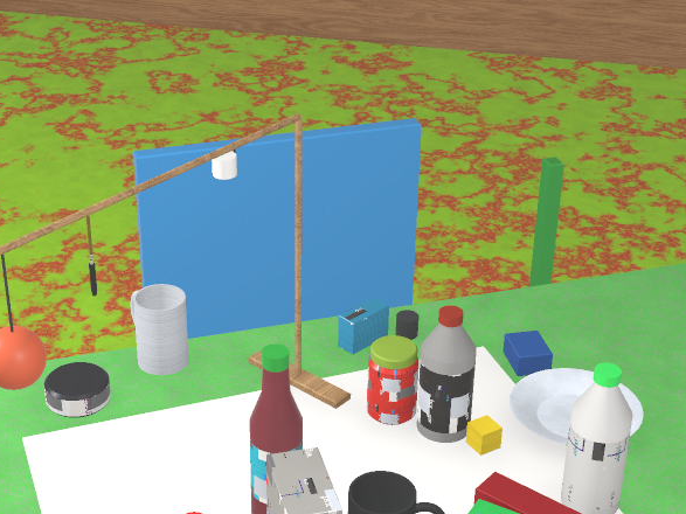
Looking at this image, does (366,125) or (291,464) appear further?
(366,125)

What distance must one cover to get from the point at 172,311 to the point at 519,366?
1.558ft

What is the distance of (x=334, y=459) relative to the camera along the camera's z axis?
1.643m

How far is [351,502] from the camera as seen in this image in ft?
4.643

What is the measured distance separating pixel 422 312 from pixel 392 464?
0.359m

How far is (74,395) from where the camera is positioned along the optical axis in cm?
169.0

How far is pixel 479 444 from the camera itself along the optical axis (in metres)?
1.652

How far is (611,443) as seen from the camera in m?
1.502

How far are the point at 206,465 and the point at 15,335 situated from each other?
1.229 ft

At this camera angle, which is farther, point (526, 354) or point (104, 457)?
point (526, 354)

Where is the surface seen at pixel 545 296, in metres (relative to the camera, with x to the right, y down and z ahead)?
(0.303, 0.059, 1.993)

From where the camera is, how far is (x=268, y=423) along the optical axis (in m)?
1.456

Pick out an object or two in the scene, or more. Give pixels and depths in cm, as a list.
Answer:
- bottle (447, 379): 162.8 cm
- cap (224, 166): 150.8 cm
- mug (160, 328): 175.7 cm

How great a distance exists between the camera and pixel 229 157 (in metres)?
1.513

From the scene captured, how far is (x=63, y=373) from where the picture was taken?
1733 mm

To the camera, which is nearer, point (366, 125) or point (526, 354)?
point (526, 354)

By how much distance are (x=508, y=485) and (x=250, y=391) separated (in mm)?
405

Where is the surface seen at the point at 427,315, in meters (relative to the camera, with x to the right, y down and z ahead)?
(0.123, 0.086, 1.938)
